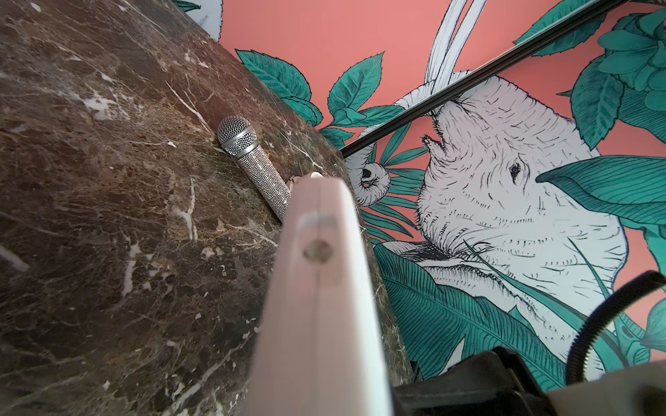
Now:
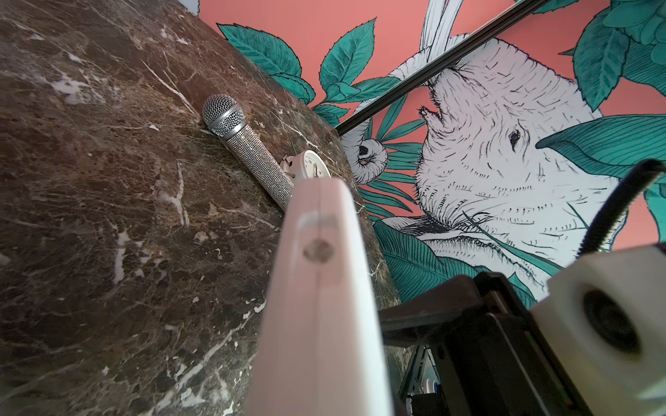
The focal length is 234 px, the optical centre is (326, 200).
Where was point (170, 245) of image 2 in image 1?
[178, 259]
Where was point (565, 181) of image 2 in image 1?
[565, 216]
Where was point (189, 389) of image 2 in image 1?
[186, 410]
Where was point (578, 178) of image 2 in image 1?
[577, 213]
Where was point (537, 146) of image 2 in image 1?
[537, 180]
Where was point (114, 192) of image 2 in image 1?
[130, 204]
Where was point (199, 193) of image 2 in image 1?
[208, 209]
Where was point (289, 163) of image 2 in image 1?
[296, 184]
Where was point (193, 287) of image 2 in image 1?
[196, 303]
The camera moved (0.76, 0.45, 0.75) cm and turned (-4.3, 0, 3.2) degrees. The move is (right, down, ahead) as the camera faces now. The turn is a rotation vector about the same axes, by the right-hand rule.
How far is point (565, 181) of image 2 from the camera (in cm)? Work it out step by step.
Same point in image 1: (565, 216)
Lens distortion: small
With the camera's turn undone = (565, 216) rotated by (4.3, 0, -3.2) degrees = (565, 185)
Shift in y = 185 − 181 = 4 px, too small to triangulate
Depth ≈ 61.6 cm
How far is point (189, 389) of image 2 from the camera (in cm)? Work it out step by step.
Same point in image 1: (186, 410)
Lens distortion: small, but non-square pixels can throw off triangulation
Depth ≈ 19.0 cm
